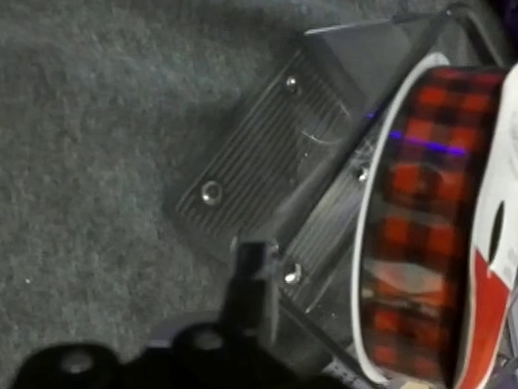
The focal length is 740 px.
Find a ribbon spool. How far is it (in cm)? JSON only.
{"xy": [429, 281], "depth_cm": 17.3}
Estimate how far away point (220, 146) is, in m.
0.254
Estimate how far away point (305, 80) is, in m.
0.270
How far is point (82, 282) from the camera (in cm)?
23.0
